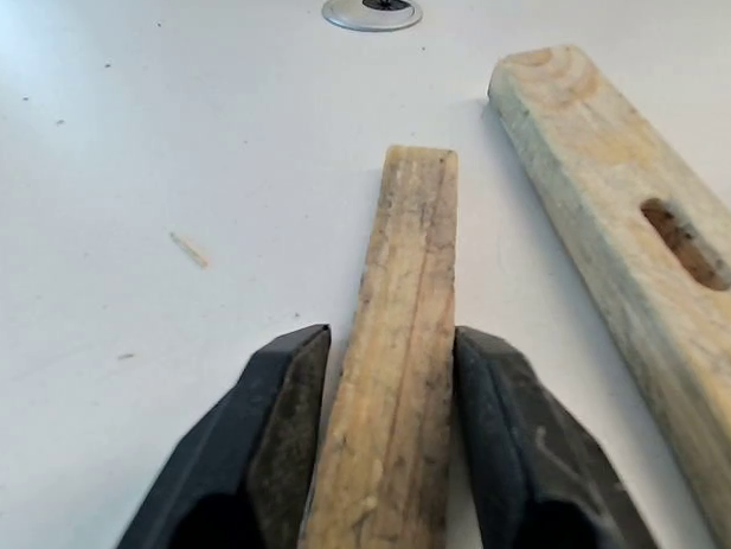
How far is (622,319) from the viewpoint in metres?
0.09

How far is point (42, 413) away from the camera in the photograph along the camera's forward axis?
89 millimetres

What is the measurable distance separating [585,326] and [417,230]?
2.17 inches

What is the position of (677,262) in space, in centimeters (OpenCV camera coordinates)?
(7.7, -0.3, 8.6)

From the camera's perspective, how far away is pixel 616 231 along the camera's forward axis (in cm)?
9.4

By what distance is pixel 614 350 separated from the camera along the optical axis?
0.09m

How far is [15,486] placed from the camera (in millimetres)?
78

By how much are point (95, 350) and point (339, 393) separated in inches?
2.75

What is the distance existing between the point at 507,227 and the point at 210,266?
9.8cm

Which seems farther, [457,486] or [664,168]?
[664,168]

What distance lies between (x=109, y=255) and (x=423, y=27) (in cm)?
19.4

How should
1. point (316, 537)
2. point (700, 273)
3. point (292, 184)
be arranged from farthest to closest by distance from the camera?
1. point (292, 184)
2. point (700, 273)
3. point (316, 537)

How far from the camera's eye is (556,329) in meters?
0.10

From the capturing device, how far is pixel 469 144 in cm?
14.8

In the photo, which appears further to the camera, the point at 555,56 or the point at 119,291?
the point at 555,56

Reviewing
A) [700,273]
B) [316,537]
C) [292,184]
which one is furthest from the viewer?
[292,184]

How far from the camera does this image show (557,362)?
9.4 cm

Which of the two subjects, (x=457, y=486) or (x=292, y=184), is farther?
(x=292, y=184)

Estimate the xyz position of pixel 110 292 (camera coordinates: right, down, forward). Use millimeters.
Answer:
(-75, 6, 110)

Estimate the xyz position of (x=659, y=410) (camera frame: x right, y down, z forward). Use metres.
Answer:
(0.068, 0.032, 0.078)

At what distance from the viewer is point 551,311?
0.337ft

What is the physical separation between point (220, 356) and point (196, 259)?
0.04 metres

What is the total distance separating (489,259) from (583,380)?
0.04 m
